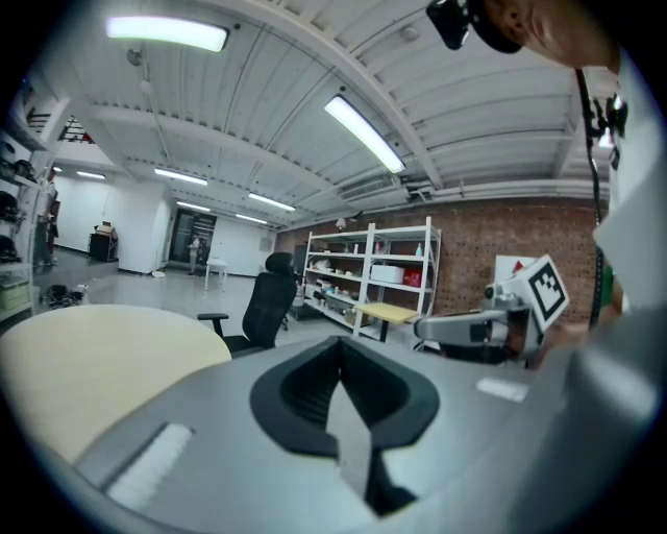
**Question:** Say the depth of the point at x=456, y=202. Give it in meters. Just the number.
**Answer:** 2.10

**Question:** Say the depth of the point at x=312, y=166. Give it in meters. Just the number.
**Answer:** 2.56

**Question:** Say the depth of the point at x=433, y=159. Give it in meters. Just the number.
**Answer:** 1.80

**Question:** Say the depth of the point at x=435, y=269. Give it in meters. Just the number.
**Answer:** 2.16

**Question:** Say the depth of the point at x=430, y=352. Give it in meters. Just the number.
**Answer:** 2.00

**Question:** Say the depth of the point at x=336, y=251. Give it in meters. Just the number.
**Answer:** 3.98

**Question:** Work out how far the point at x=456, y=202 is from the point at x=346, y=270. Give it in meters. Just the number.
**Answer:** 2.58

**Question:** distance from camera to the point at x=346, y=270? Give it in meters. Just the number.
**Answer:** 3.61

